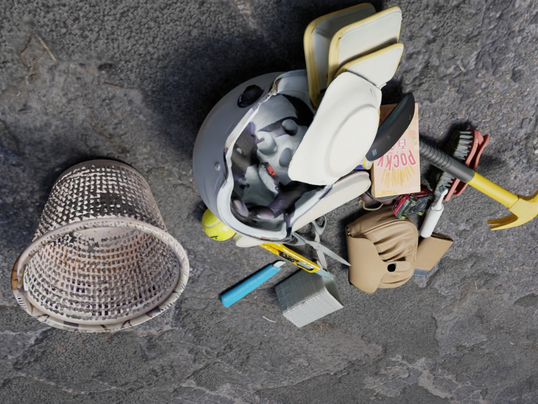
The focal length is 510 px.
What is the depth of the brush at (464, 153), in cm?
98.3
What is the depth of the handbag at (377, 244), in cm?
106.8
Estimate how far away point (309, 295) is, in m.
1.058
